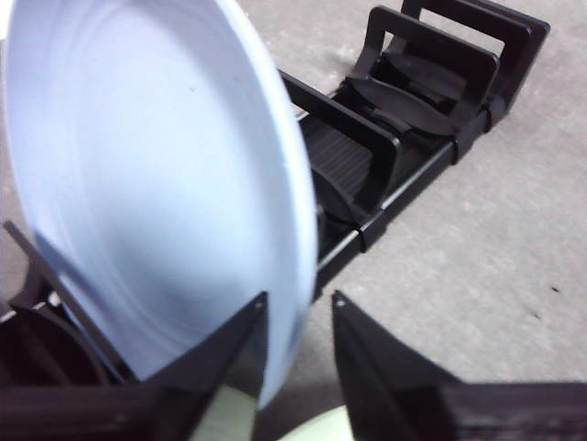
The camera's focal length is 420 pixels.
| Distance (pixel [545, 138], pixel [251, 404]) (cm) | 33.5 |
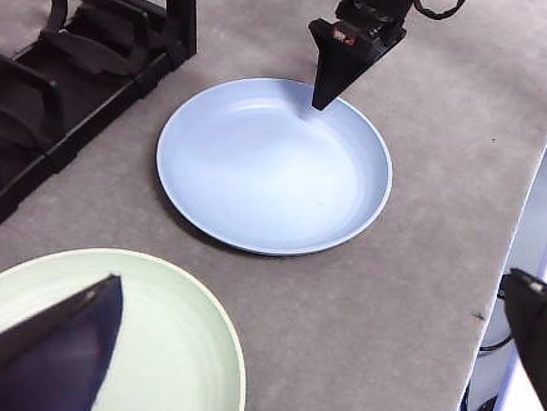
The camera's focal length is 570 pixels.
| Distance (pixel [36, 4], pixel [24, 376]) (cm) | 60.4 |
